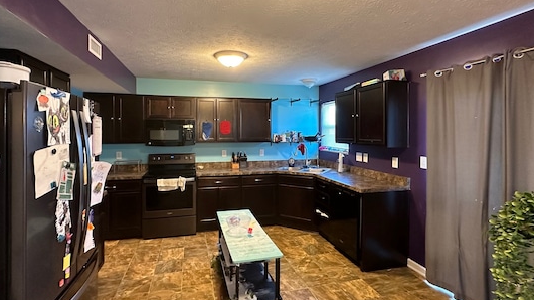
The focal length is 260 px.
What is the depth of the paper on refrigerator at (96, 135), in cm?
211.3
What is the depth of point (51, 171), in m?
1.28
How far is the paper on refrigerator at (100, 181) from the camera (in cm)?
189.8
